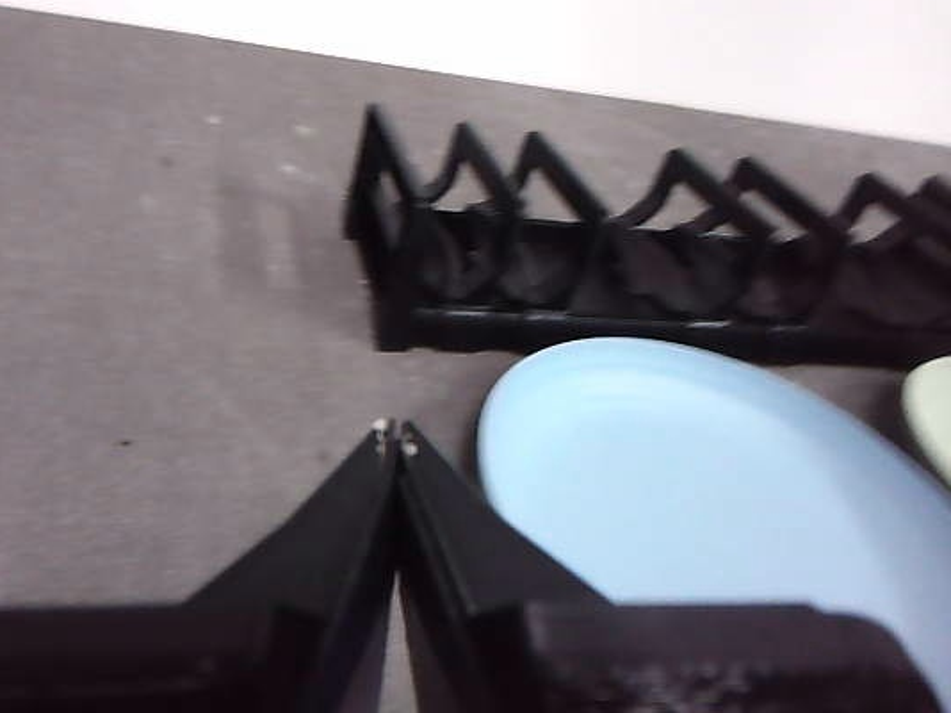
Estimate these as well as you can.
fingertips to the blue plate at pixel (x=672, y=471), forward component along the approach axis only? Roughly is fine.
7 inches

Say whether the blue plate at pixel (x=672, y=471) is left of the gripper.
No

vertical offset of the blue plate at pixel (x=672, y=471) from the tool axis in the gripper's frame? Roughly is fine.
Down by 5 inches

